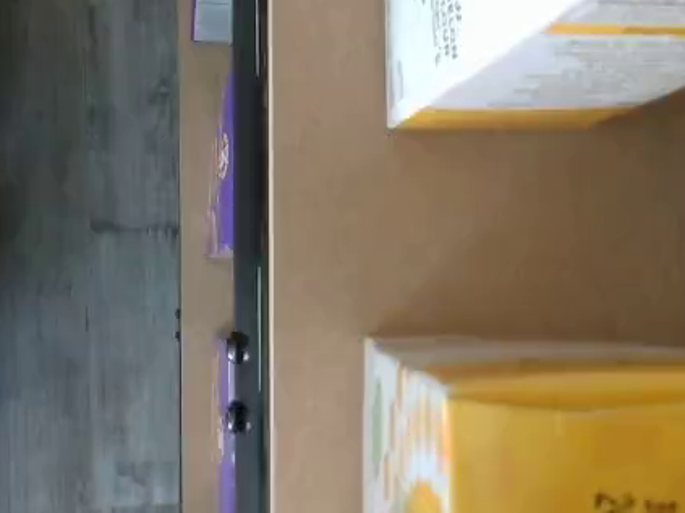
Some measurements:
how far away is pixel [91, 80] from the camera in this shot

958 mm.

i need the depth for pixel [229, 389]

699 mm.

Tell me the distance from the viewpoint to pixel [559, 88].

200 mm.

Is it the case that pixel [10, 489] lies farther from the camera than pixel [350, 266]?

Yes.

Distance from pixel [91, 80] to pixel [229, 389]?

410 mm.

How much is the distance from pixel [10, 489] to pixel [329, 75]?

799 mm.

